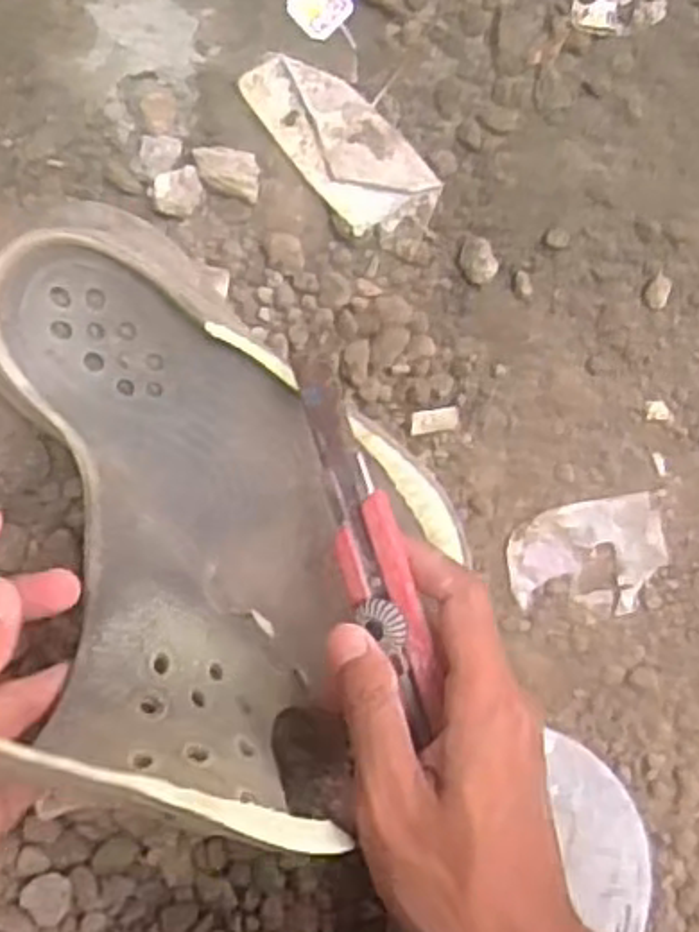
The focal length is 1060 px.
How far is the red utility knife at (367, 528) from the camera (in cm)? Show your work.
Edges: (309, 353), (428, 744)
Physical span across the view ≈ 15.7 cm
Span in the image = sqrt((428 - 309)^2 + (744 - 353)^2) = 409 px
Distance = focal length * physical span / span in the image = 1060 * 15.7 / 409 = 40.7 cm
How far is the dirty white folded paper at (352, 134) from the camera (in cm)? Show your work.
Edges: (266, 56), (403, 220)
Physical span across the view ≈ 9.5 cm
Span in the image = sqrt((403 - 266)^2 + (220 - 56)^2) = 214 px
Distance = focal length * physical span / span in the image = 1060 * 9.5 / 214 = 47.1 cm
